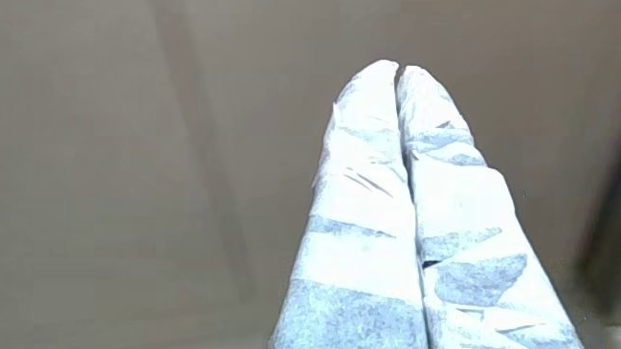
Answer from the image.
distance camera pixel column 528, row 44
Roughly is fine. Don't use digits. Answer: Seven hundred millimetres
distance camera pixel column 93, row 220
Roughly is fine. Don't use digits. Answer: Eight hundred fifty-eight millimetres
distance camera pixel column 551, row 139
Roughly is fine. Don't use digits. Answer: Eight hundred twenty-eight millimetres
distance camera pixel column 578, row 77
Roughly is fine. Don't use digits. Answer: Seven hundred forty-eight millimetres
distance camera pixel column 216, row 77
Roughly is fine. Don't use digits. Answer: Six hundred ninety-five millimetres
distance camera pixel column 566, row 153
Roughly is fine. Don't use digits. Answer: Eight hundred fifty-six millimetres
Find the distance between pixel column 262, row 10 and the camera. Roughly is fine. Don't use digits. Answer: Six hundred thirty-three millimetres
